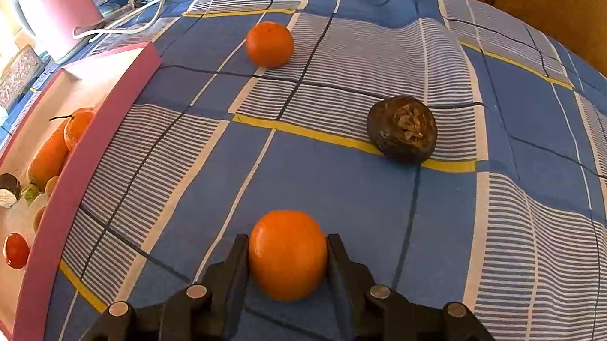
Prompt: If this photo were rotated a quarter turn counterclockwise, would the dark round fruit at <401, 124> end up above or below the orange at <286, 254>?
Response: Above

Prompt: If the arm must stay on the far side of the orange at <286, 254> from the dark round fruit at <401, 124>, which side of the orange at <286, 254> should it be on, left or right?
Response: Left

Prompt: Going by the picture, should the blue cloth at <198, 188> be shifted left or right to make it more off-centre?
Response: Left

